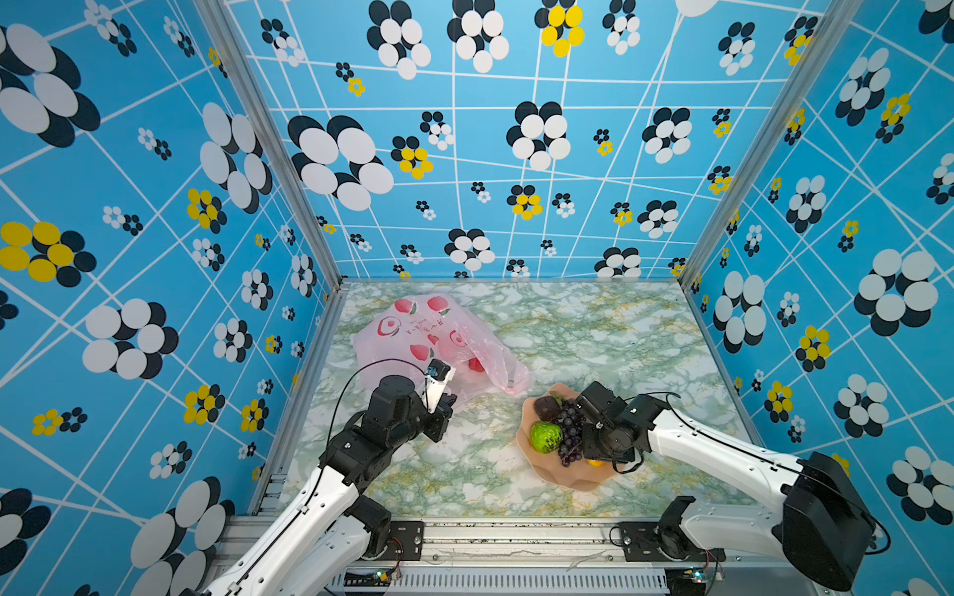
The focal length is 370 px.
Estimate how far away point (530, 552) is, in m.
0.744
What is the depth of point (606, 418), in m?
0.651
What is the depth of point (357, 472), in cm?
51.7
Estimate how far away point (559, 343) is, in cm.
107.1
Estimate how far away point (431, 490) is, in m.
0.822
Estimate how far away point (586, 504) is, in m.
0.799
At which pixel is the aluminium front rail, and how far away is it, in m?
(484, 556), 0.739 m
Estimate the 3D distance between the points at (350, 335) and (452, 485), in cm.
53.9
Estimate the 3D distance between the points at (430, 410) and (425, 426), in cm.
2.9
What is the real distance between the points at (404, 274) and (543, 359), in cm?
55.9
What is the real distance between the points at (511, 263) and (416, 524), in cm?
79.7
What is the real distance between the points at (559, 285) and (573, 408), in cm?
47.3
